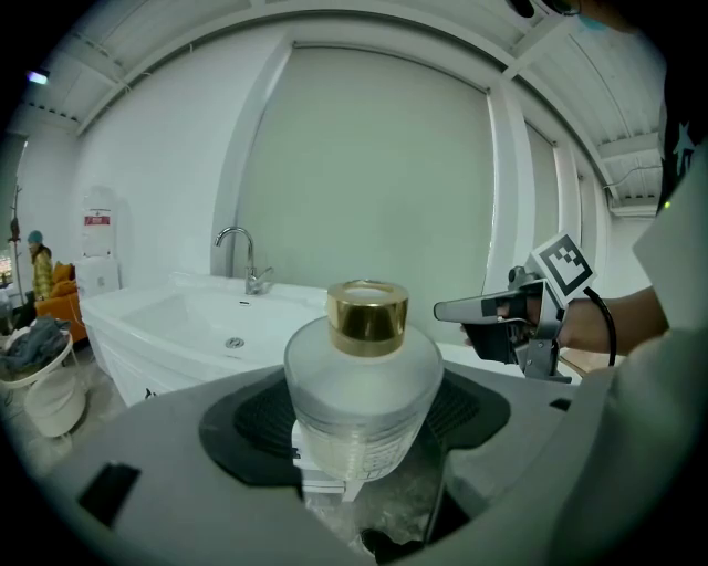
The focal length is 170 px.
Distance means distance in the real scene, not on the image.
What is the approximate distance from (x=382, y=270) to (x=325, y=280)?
0.301 meters

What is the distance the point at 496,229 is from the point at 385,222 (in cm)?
78.5

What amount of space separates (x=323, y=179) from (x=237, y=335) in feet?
2.670

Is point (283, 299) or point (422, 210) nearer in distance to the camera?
point (283, 299)

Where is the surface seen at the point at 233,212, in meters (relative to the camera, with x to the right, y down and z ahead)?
(-0.643, -0.373, 0.740)

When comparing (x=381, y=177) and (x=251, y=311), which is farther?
(x=381, y=177)

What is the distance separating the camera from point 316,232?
0.811 metres

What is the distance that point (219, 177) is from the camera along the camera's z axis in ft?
1.867

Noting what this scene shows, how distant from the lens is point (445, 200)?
2.764 ft

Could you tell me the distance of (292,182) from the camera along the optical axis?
2.478 ft

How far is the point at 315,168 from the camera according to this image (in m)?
0.753

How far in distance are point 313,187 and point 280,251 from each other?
37.0 centimetres

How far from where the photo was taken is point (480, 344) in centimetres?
17.4

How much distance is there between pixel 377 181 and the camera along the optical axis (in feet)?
2.602

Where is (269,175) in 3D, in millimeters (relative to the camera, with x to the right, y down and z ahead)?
(-449, -566, 736)

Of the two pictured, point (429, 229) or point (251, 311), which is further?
point (429, 229)

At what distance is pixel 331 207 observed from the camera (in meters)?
0.796
